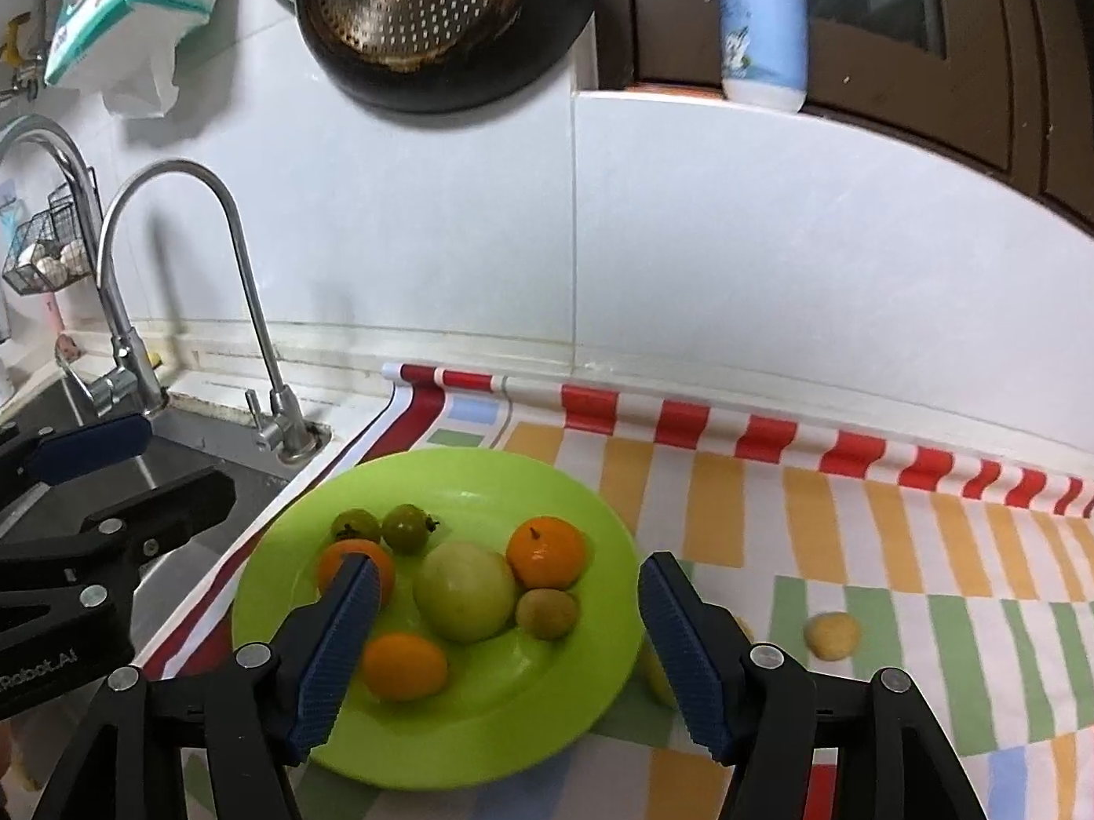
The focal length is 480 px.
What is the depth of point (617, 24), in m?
0.26
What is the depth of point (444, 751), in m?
0.17
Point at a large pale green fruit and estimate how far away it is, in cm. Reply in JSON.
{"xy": [465, 592], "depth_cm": 21.0}
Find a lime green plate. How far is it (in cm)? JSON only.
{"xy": [566, 713], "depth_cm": 18.0}
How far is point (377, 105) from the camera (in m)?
0.29
